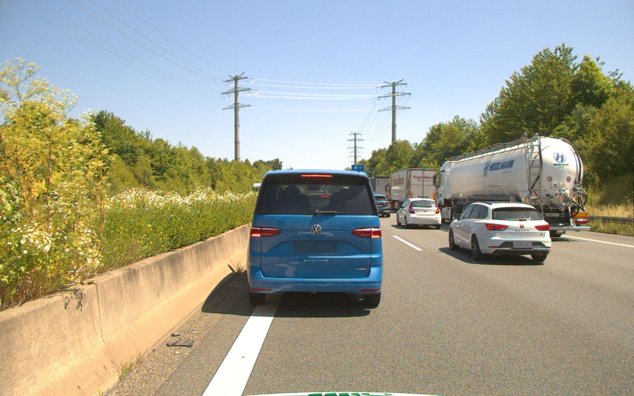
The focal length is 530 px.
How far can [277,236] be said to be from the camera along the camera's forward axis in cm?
697

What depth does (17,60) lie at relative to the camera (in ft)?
13.9

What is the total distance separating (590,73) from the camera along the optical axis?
162 feet

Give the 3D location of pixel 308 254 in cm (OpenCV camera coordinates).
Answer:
(-18, 74, 695)

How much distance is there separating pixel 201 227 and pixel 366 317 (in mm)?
3086

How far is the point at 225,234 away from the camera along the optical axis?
33.6 ft

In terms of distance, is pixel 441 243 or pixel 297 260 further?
pixel 441 243

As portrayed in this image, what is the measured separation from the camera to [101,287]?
4479 millimetres

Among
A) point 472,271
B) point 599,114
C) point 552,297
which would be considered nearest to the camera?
point 552,297

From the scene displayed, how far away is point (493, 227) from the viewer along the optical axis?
12.7 m

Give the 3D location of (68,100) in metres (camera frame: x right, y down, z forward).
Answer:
(-2.43, -0.86, 5.10)

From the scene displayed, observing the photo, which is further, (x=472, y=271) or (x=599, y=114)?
(x=599, y=114)

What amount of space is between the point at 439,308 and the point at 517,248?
18.5ft

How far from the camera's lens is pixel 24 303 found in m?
3.81

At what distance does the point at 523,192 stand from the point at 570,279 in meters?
10.8

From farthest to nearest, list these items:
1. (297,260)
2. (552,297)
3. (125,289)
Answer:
(552,297) → (297,260) → (125,289)

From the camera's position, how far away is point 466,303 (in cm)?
787

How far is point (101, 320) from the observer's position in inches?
175

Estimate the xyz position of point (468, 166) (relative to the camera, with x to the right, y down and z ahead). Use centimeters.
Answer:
(766, -141, 2785)

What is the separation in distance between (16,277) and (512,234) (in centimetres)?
1099

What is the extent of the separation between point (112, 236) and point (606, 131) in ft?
134

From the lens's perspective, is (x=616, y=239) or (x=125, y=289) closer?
(x=125, y=289)

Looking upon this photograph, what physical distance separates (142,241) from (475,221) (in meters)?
10.0
